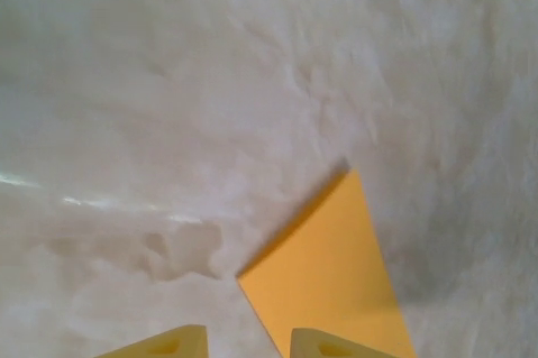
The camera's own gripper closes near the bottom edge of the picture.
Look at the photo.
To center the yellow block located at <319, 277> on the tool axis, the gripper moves 4.0 centimeters right and 8.6 centimeters down.
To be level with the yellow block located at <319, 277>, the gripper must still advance 13.6 centimeters.
